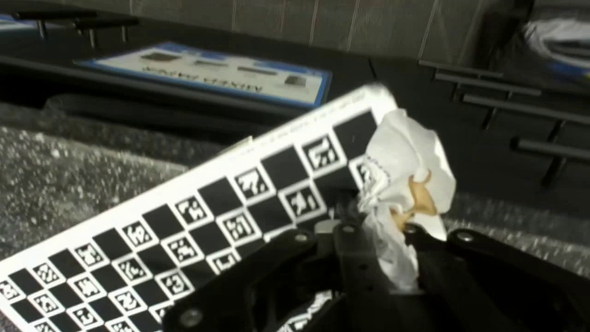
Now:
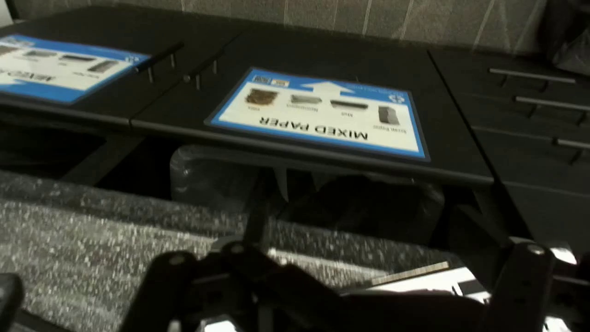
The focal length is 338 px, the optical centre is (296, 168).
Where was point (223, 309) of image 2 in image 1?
on the gripper
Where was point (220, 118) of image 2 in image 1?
[97, 62]
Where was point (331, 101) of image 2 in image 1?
[238, 67]
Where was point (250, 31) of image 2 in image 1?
[189, 27]
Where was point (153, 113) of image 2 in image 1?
[16, 50]
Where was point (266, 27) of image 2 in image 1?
[208, 28]
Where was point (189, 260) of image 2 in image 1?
on the gripper
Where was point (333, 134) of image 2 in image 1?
[222, 84]
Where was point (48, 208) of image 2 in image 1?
out of view
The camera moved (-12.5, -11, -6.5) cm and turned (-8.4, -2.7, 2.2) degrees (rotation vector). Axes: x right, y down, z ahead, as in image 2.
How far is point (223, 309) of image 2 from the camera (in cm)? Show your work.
Same point in image 1: it moves with the camera, so can't triangulate
Depth by eye ~ 11.5 cm
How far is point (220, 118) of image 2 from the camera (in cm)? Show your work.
Same point in image 1: (97, 62)
Lens distortion: small
Without the rotation = (97, 62) rotated by (8.4, 2.7, -2.2) degrees = (102, 16)
Disparity in x = 102 - 220 = -118 px
Pixels from centre = 102 - 296 = -194 px
Depth = (focal length * move right - pixels from centre * move ahead) / disparity = (338 * (-12.5) - (-194) * (-6.5)) / (-118) = (-4225 - 1261) / (-118) = -5486 / (-118) = 46.5 cm
